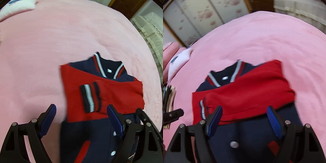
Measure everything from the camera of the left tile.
1. Based on this photo, what's the distance between the surface at (101, 81) and the pink bed near (43, 56)?
Roughly 149 mm.
2. Estimate how far from the lens the top cuff near (90, 97) is.
149 mm or so.
3. Depth to the pink bed near (43, 56), please.
About 165 mm from the camera.
4. Distance from camera to the navy jacket near (87, 135): does it exceed 300 mm?
Nope
5. I'd like the distance from the camera to the surface at (56, 84).
Approximately 154 mm.
6. Tell me the distance from the camera to the surface at (37, 33).
184 mm, roughly.
